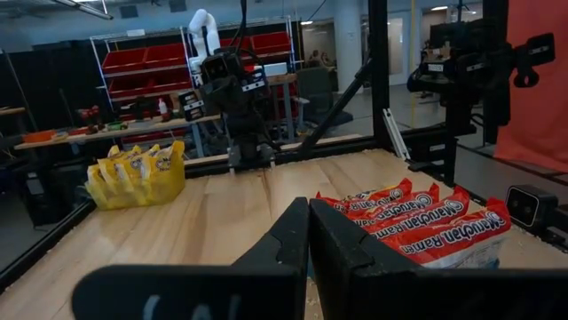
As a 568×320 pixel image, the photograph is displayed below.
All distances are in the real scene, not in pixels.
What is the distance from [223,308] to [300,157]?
769mm

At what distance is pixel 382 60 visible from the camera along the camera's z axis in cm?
74.6

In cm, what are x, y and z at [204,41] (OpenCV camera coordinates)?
(-77.7, -116.2, 272.6)

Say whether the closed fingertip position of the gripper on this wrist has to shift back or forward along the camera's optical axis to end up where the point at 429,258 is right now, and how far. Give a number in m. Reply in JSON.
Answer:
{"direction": "forward", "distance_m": 0.119}

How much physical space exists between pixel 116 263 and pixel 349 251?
0.478 meters

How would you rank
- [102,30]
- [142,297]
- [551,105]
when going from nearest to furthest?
[142,297] → [551,105] → [102,30]

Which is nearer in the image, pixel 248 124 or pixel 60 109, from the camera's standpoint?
pixel 248 124

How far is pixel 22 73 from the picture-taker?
359.4cm

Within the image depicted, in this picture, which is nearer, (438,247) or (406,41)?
(438,247)

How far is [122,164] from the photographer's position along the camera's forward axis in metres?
0.613

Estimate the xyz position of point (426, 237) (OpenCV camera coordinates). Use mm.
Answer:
(118, 62, 240)

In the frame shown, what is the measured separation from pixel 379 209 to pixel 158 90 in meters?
3.879

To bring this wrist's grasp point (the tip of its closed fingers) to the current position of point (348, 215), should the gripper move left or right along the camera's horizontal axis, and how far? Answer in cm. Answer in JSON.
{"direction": "right", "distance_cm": 5.5}

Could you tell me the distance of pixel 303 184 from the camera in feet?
2.102

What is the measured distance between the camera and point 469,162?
297.1 cm

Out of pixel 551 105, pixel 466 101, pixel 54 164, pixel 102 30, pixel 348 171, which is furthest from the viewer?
pixel 102 30

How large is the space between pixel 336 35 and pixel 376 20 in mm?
4296

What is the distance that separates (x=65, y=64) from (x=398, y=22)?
4801 millimetres

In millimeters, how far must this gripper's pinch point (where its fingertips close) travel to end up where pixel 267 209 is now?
446

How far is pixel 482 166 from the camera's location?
9.215 ft

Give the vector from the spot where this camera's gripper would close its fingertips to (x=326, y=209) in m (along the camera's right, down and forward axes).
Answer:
(0.003, -0.004, -0.016)

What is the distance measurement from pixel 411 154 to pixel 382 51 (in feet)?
0.996

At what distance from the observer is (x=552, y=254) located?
35.0 centimetres

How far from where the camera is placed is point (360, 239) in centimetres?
7.1

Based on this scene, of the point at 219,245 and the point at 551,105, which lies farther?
the point at 551,105

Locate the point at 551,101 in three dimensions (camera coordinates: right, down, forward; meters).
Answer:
(2.321, -0.538, 2.486)

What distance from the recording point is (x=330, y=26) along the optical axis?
4606mm
